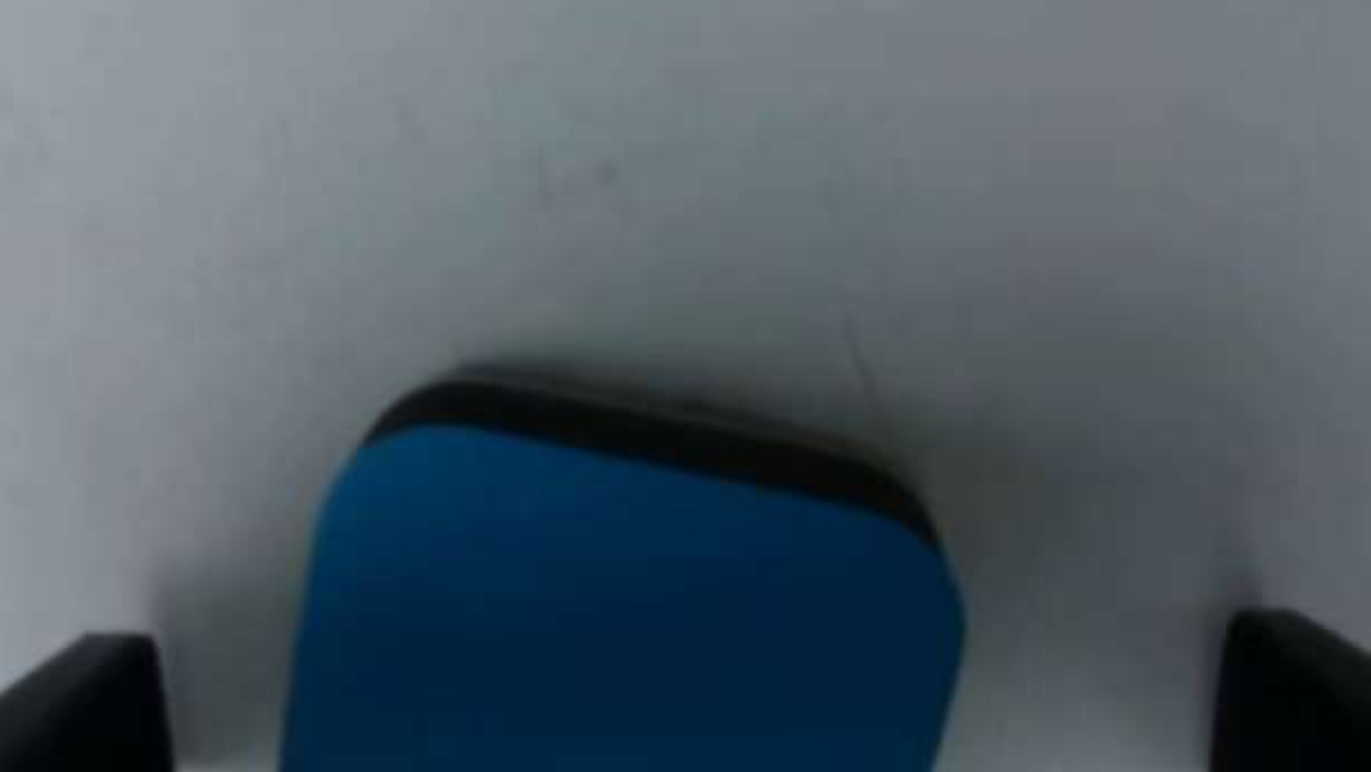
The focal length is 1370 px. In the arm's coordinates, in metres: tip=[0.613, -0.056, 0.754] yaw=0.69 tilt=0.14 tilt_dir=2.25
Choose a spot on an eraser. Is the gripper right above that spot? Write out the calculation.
Eraser: pixel (627, 657)
Going straight down, the gripper lands at: (680, 688)
Offset right in the picture: about -0.005 m
Offset up in the picture: about 0.005 m
Picture right, in the arm's axes = (cos(yaw), sin(yaw)) = (cos(0.69), sin(0.69)) = (0.771, 0.637)
Picture up, in the arm's axes = (-sin(yaw), cos(yaw)) = (-0.637, 0.771)
Move = offset right * picture right + offset up * picture up = -0.005 * (0.771, 0.637) + 0.005 * (-0.637, 0.771) = (-0.007, 0.001) m
New position = tip + move = (0.613, -0.056) + (-0.007, 0.001) = (0.606, -0.055) m
Length of the move = sqrt((-0.007)^2 + 0.001^2) = 0.007 m
Lined up (within 0.02 m)? 0.007 < 0.02, so yes
